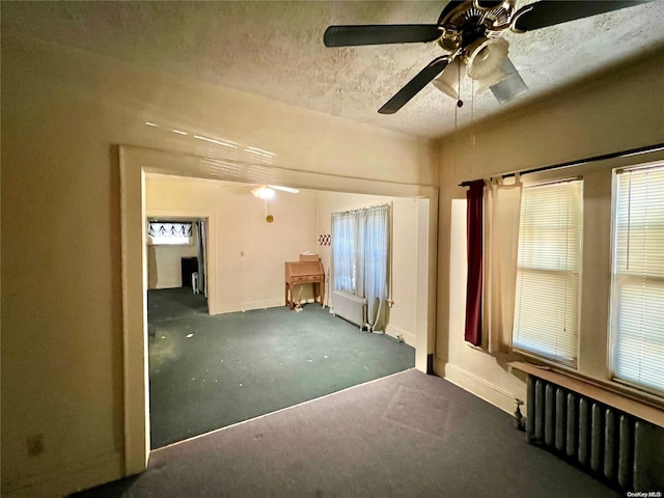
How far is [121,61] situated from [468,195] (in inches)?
109

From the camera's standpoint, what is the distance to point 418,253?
3.23 meters

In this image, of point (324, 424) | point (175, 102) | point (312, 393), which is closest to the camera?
point (175, 102)

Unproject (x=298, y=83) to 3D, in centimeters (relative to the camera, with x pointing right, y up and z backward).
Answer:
(-23, 114, -192)

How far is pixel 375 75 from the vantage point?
5.94ft

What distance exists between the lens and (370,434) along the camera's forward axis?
2.17 meters

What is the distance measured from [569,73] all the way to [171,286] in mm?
10405

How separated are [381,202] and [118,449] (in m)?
4.06

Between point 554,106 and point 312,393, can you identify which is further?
point 312,393

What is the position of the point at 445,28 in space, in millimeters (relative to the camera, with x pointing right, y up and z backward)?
(465, 902, -1145)

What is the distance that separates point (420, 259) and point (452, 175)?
965 mm

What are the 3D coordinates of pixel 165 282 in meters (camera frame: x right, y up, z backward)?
(-5.48, -1.11, -9.21)

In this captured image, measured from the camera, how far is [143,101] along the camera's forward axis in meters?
1.78

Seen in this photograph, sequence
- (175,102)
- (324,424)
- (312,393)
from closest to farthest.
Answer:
(175,102) < (324,424) < (312,393)

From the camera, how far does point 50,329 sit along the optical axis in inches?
63.1

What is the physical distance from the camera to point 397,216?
4.35 metres

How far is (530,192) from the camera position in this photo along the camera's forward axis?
7.59ft

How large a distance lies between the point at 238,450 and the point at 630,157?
128 inches

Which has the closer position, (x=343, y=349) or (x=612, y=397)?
(x=612, y=397)

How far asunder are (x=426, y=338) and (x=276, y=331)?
8.19 feet

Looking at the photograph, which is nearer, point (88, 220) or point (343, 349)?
point (88, 220)

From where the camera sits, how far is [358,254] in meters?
5.06

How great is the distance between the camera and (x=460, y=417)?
2.37m
